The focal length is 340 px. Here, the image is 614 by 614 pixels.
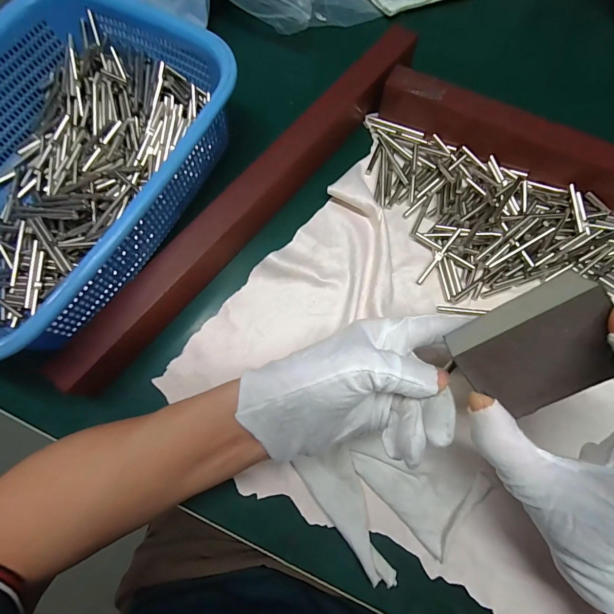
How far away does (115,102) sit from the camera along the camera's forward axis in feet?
0.96

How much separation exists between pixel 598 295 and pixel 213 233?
0.23m

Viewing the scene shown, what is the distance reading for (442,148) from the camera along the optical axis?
29.1cm

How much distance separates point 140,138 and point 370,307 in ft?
0.79

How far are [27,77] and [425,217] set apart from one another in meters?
0.36

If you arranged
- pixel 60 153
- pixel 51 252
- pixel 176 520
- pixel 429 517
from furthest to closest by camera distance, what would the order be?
1. pixel 176 520
2. pixel 60 153
3. pixel 51 252
4. pixel 429 517

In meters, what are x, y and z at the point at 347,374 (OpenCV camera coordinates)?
(0.020, 0.033, 0.166)

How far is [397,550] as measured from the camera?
21.9 centimetres

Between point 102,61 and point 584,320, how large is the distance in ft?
1.33

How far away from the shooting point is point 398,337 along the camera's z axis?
0.650ft

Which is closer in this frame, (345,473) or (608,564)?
(608,564)

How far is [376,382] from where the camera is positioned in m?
0.17

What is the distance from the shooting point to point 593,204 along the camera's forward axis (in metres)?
0.28

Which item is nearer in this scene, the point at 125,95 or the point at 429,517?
the point at 429,517

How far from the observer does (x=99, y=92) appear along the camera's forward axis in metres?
0.30

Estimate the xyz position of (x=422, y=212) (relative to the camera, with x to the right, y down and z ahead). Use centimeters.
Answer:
(9.9, -8.1, 28.8)

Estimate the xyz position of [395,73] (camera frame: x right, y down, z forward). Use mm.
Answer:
(74, -195, 282)

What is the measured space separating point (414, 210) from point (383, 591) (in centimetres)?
27.4

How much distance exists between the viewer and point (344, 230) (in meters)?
0.28

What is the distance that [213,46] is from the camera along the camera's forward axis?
0.25 m

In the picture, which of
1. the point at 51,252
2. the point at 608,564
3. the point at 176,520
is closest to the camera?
the point at 608,564

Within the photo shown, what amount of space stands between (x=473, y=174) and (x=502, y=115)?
46mm

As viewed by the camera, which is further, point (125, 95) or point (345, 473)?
point (125, 95)
